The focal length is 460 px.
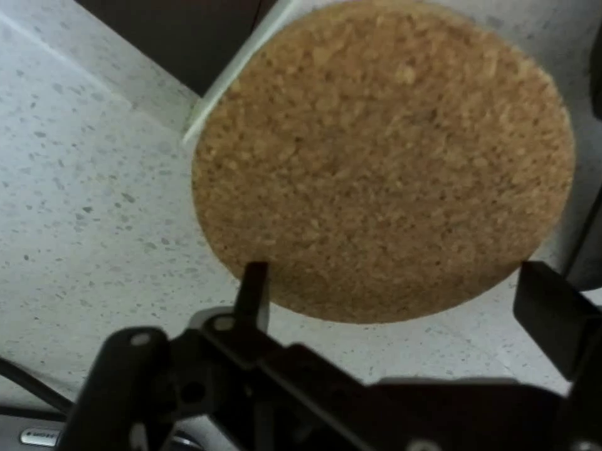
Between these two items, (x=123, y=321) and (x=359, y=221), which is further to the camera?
(x=123, y=321)

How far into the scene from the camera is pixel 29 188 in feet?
0.581

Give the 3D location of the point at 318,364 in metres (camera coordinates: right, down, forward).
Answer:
(0.004, 0.028, 0.092)

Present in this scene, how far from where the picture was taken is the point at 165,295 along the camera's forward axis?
8.46 inches

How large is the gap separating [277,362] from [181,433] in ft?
0.779

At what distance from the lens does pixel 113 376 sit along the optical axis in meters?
0.095

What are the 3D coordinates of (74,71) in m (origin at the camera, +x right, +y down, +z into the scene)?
(-0.072, -0.049, 0.147)

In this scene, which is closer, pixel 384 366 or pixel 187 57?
pixel 187 57

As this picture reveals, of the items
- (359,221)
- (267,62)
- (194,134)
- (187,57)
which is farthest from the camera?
(187,57)

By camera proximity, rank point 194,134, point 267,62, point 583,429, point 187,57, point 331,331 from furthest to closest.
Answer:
point 331,331 → point 187,57 → point 194,134 → point 267,62 → point 583,429

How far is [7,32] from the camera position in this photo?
5.51 inches

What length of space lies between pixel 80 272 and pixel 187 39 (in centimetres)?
11.2

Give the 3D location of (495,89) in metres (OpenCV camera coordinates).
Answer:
(0.047, -0.033, 0.110)

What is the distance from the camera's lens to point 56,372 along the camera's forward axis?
0.258 m

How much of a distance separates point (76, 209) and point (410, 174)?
0.432 feet

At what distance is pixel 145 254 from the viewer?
0.198m

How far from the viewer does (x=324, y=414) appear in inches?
3.10

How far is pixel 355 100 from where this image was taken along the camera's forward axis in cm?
11.4

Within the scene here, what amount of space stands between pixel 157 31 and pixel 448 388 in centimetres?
16.2

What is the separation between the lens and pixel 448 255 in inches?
5.83

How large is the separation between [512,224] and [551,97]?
4.1 centimetres

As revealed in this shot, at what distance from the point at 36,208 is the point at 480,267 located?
0.168 m

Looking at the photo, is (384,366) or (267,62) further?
(384,366)
